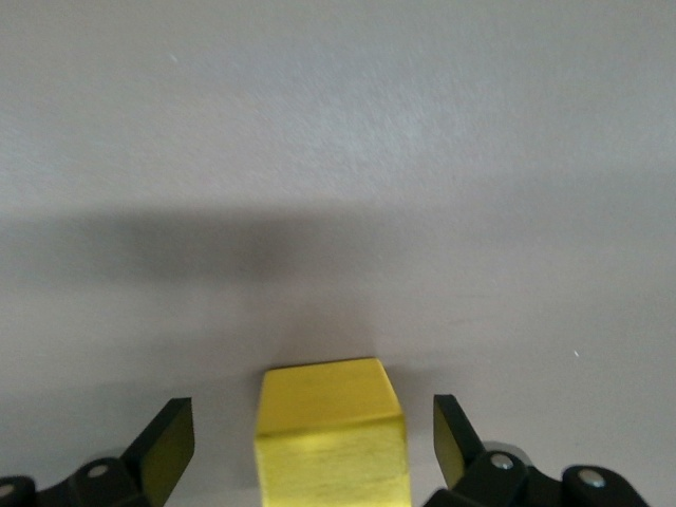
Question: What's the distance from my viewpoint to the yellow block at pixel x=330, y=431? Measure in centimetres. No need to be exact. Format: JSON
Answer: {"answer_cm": 13}

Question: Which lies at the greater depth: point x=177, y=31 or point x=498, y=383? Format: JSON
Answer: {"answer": "point x=498, y=383"}

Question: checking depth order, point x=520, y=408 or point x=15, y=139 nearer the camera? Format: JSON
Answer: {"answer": "point x=15, y=139"}

